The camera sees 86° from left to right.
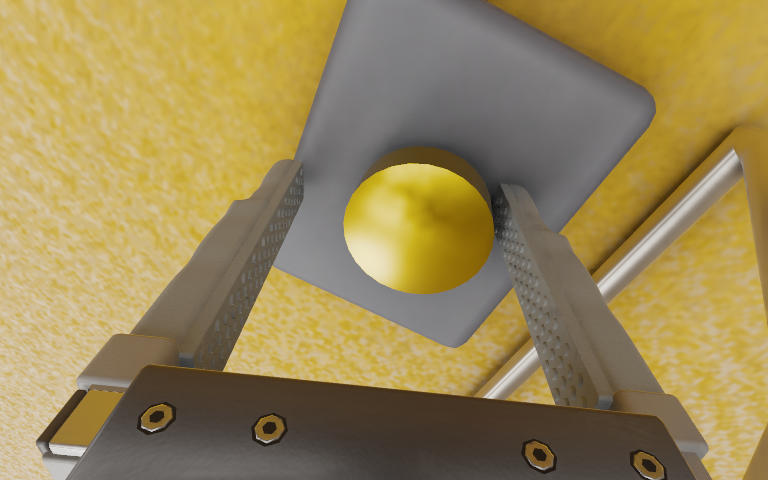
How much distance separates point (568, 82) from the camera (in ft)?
0.465

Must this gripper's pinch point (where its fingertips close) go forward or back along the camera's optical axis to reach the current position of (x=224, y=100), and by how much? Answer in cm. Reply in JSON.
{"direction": "forward", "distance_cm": 2.5}

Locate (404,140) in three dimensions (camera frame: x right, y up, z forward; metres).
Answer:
(0.008, 0.039, 0.162)

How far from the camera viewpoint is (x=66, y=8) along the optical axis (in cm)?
18.2

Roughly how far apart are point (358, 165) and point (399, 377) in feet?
0.522

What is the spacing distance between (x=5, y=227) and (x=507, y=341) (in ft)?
1.053

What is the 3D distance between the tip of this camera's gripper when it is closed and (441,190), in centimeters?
3.1

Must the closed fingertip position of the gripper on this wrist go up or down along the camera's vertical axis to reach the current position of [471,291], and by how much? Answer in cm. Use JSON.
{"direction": "down", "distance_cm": 4.5}

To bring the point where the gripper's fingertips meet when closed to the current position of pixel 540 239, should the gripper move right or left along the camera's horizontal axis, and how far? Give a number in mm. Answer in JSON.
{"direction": "right", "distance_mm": 42}

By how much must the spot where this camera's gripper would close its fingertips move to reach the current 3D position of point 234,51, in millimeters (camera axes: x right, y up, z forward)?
(-72, 62, 12)

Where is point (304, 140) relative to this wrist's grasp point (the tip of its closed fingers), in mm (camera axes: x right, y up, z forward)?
(-40, 22, 6)

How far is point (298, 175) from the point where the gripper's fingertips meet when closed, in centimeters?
4.1

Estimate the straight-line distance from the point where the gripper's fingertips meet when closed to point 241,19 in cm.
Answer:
9.8

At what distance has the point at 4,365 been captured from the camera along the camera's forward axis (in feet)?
1.142

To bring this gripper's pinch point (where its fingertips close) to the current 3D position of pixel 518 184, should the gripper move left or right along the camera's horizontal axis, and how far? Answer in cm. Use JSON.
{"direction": "right", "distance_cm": 4.8}

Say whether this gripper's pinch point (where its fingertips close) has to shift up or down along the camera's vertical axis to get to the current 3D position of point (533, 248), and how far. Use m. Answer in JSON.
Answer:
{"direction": "down", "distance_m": 0.023}

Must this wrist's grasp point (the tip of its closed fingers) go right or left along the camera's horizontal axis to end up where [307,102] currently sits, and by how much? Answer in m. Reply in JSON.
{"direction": "left", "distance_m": 0.041}

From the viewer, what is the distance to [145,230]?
0.793ft

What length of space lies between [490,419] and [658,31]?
16.0 centimetres

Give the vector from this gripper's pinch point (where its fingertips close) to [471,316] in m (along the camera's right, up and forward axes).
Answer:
(0.037, -0.058, 0.036)
